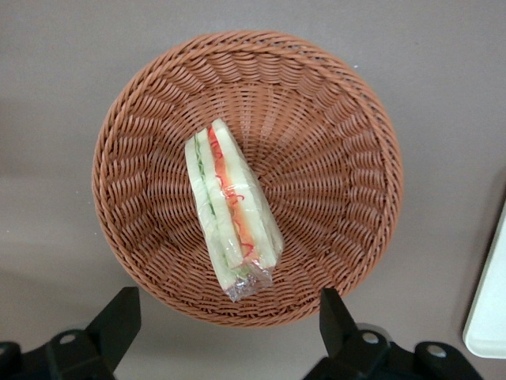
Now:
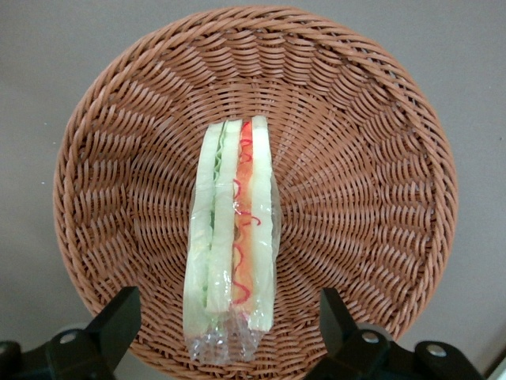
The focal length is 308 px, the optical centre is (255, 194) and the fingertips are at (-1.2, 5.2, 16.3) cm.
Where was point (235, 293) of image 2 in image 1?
[244, 250]
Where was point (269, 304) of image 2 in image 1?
[268, 248]
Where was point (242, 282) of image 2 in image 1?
[245, 241]
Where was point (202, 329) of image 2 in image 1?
[232, 281]
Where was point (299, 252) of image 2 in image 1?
[288, 217]
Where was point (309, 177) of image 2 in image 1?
[290, 155]
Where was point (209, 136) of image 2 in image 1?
[188, 151]
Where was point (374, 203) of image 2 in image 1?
[344, 171]
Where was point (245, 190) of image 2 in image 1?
[225, 179]
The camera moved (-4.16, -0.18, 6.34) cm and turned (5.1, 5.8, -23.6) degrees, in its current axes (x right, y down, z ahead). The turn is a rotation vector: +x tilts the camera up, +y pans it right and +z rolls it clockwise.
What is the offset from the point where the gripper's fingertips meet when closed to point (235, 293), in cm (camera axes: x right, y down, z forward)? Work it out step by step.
In image 1: (244, 250)
Lens distortion: small
Without the rotation = (244, 250) rotated by (-5.1, -5.8, 23.6) degrees = (185, 263)
Parallax in x = 185 - 235 = -50 px
Pixels from centre = 185 - 255 = -70 px
Depth = (focal length * move right - pixels from centre * move ahead) / parallax = (308 * (-4.16) - (-70) * 6.34) / (-50) = (-1281.28 - (-443.8)) / (-50) = -837.48 / (-50) = 16.7 cm
Right of the camera = (x - centre x) * depth / focal length = (235 - 255) * 16.7 / 308 = -1.1 cm
Down from the camera = (y - centre y) * depth / focal length = (293 - 194) * 16.7 / 308 = 5.4 cm
Offset = (right, down, depth) - fingertips = (-1.1, 5.4, 16.7) - (-1.2, 5.2, 16.3) = (0.1, 0.2, 0.4) cm
Is that point where the fingertips would close? yes
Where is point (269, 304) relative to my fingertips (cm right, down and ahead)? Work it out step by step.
In image 1: (268, 248)
Lens distortion: small
Without the rotation = (268, 248) rotated by (-5.1, -5.8, 23.6) degrees = (209, 271)
Parallax in x = 209 - 269 = -60 px
Pixels from centre = 209 - 255 = -46 px
Depth = (focal length * move right - pixels from centre * move ahead) / parallax = (308 * (-4.16) - (-46) * 6.34) / (-60) = (-1281.28 - (-291.64)) / (-60) = -989.64 / (-60) = 16.5 cm
Right of the camera = (x - centre x) * depth / focal length = (269 - 255) * 16.5 / 308 = 0.8 cm
Down from the camera = (y - centre y) * depth / focal length = (304 - 194) * 16.5 / 308 = 5.9 cm
Offset = (right, down, depth) - fingertips = (0.8, 5.9, 16.5) - (-1.2, 5.2, 16.3) = (2.0, 0.7, 0.2) cm
Is that point where the fingertips would close? maybe
